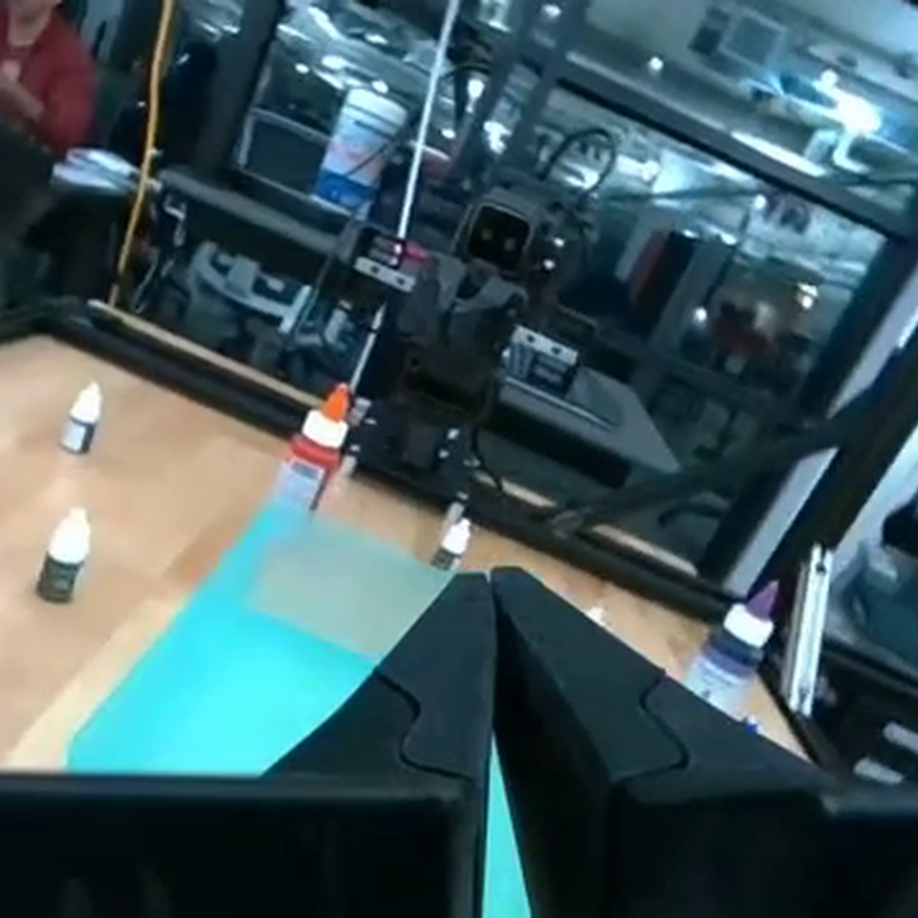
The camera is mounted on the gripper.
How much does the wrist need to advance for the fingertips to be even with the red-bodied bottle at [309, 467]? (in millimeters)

415

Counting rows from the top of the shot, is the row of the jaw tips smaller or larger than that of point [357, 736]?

smaller

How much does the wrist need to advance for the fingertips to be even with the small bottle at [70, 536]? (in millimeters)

272

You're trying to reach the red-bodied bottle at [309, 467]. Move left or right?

left

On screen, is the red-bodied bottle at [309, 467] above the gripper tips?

yes

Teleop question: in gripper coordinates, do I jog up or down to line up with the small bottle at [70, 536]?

down

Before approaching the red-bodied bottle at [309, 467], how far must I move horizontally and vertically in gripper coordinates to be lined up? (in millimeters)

left by 63, down by 131

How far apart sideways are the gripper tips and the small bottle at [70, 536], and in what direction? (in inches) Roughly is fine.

left by 7

